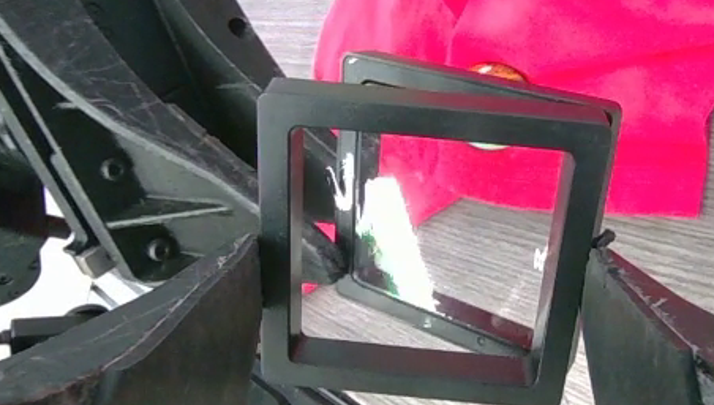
(1) Point x=332, y=348 or point x=125, y=231: which one is nearer the camera?
Solution: Point x=332, y=348
(2) Looking at this photo, is point x=383, y=87 or point x=692, y=361 farther from where the picture was taken?
Solution: Point x=383, y=87
(3) which one is more distant point x=177, y=353 or point x=293, y=301
Solution: Point x=293, y=301
(4) Compute the depth of point x=526, y=176 in camera coordinates.
Solution: 13.6 centimeters
(5) Give the 3D distance separating point x=526, y=176 and point x=332, y=348.
Solution: 6.0 centimeters
